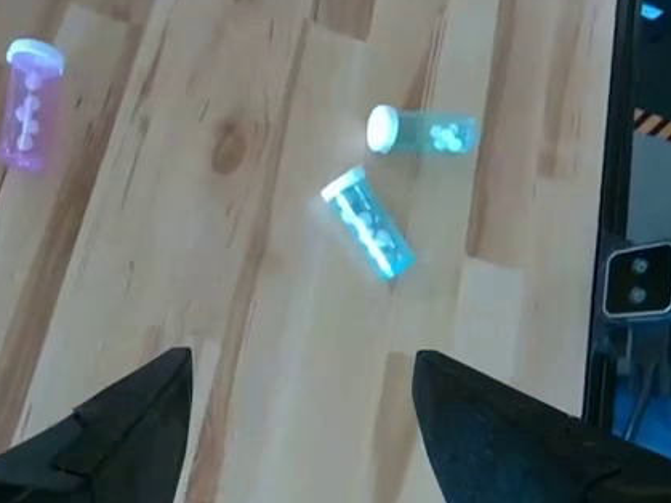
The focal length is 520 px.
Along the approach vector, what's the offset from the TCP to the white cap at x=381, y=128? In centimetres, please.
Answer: 22.3 cm
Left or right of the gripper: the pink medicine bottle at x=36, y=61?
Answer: Left
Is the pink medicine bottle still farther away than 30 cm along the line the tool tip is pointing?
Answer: No
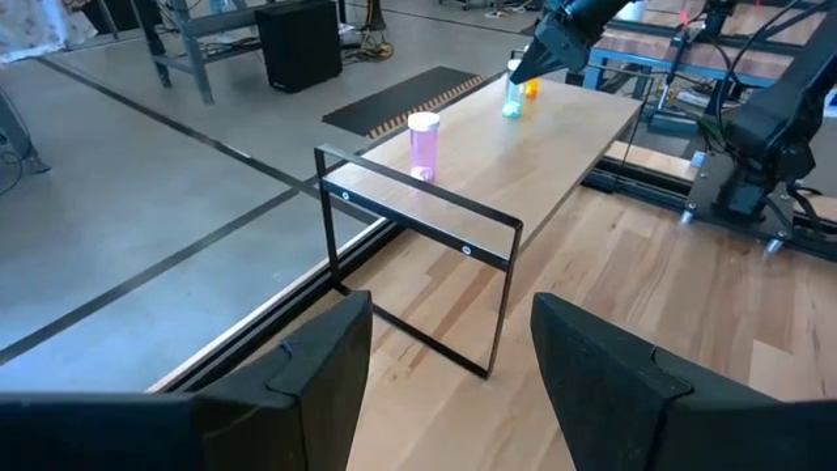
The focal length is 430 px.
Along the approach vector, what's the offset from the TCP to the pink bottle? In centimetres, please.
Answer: 27.6 cm
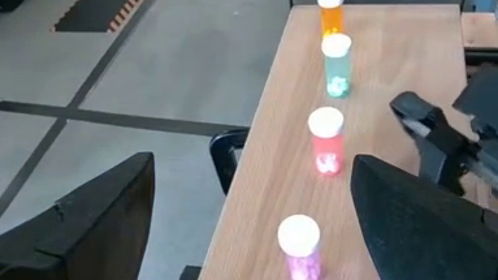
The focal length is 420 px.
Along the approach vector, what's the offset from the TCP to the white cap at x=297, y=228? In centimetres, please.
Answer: 13.2 cm
